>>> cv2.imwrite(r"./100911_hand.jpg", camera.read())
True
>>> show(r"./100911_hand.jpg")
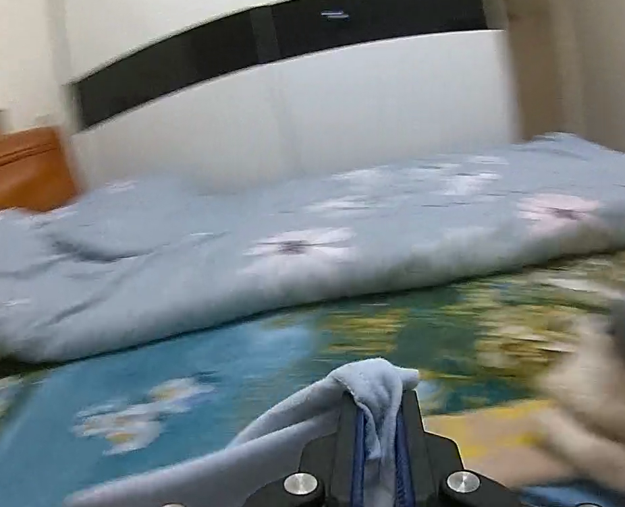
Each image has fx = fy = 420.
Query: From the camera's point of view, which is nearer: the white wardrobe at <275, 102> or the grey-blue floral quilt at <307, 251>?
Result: The grey-blue floral quilt is nearer.
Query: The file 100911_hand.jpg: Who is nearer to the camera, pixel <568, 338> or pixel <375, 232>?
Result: Should be pixel <568, 338>.
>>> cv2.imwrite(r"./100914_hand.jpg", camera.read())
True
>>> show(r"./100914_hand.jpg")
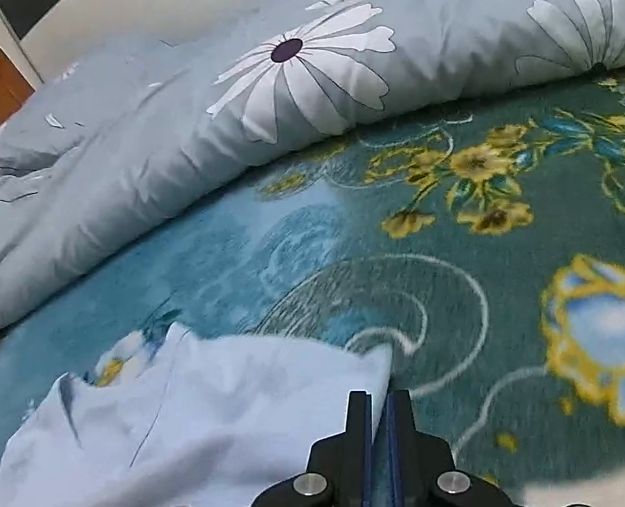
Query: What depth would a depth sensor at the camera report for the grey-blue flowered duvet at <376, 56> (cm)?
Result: It's about 30 centimeters away.
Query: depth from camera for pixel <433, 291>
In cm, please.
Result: Roughly 20 centimeters from the viewpoint.
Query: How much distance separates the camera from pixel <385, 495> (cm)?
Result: It's about 14 centimeters away.
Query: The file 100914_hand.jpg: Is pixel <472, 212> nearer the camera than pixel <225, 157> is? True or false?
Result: True
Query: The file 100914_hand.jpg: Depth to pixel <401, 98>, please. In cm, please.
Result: 31 centimeters or so.
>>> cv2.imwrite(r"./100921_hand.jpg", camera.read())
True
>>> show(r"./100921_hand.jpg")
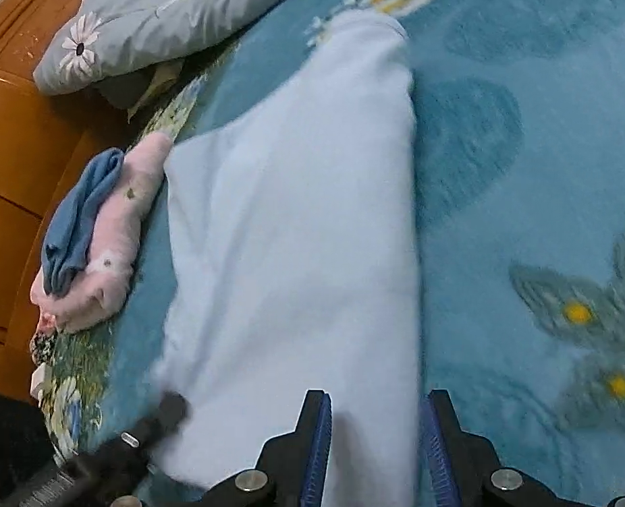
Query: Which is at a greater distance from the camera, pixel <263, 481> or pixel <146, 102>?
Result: Pixel <146, 102> sits farther back.
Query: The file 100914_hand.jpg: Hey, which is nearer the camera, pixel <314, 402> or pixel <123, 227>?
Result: Pixel <314, 402> is closer to the camera.
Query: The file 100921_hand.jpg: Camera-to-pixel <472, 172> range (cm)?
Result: About 17 centimeters from the camera.
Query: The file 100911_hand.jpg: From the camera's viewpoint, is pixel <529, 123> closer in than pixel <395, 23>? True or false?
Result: False
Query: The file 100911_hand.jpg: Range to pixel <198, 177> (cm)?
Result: It's about 188 centimeters away.
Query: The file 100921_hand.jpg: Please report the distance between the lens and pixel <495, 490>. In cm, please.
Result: Roughly 6 centimeters from the viewpoint.
